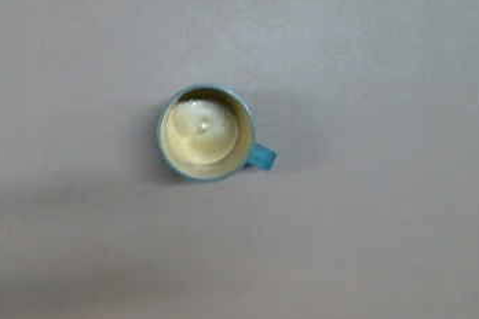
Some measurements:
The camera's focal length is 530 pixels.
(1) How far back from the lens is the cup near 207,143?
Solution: 537 mm.
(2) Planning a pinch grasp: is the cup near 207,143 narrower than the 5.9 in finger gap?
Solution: Yes.
